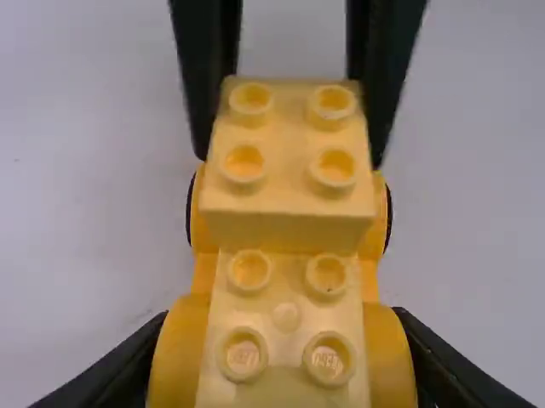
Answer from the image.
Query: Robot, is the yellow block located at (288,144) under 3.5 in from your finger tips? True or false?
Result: True
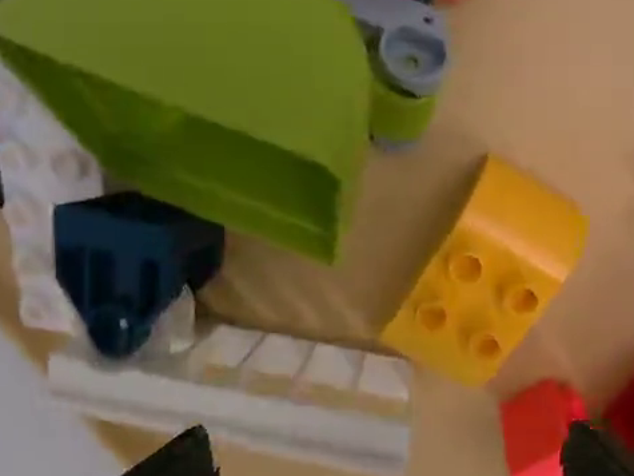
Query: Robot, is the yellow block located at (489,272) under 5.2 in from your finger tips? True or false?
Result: True
